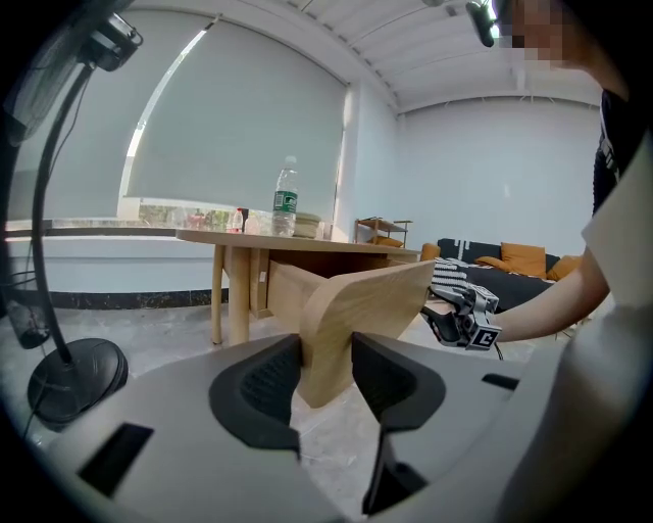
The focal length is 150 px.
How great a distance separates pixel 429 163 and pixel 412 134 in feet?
2.271

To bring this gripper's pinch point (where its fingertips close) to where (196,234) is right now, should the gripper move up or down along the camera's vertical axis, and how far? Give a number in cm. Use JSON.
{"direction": "up", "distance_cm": 8.7}

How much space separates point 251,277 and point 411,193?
2.696 m

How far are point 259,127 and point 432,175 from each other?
240.0 centimetres

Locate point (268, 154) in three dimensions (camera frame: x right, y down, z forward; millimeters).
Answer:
(-499, -908, 1174)

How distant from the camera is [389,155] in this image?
81.07 inches

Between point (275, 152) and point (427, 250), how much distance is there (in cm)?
178.6

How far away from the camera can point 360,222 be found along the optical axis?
166.9cm

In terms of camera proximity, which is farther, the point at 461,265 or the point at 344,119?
the point at 344,119

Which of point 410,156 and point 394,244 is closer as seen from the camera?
point 394,244

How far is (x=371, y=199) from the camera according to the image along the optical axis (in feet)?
6.113

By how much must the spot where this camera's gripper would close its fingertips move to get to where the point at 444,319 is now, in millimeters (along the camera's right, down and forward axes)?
(270, 91, 187)

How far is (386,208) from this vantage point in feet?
6.999

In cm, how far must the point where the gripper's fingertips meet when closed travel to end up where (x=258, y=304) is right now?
18.5

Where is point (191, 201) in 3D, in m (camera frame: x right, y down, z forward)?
(-0.961, -0.401, 0.868)

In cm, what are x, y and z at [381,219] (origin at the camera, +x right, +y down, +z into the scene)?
(58.9, -41.0, 156.6)

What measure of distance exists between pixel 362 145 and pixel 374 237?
3.828 feet

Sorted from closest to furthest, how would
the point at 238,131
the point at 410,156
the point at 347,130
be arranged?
the point at 238,131 → the point at 347,130 → the point at 410,156

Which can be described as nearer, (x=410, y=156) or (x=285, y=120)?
(x=285, y=120)

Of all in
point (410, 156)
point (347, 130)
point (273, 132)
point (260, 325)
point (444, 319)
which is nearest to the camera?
point (444, 319)

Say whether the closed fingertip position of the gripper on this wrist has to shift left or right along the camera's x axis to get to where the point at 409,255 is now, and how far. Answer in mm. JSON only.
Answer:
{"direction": "right", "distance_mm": 336}

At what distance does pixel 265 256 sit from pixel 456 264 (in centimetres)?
173.3

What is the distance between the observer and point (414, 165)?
2.127 meters

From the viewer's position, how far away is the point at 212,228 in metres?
1.106

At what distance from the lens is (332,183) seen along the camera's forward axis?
1698 millimetres

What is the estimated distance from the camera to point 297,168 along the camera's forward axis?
4.529 feet

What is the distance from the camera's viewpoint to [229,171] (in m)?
0.999
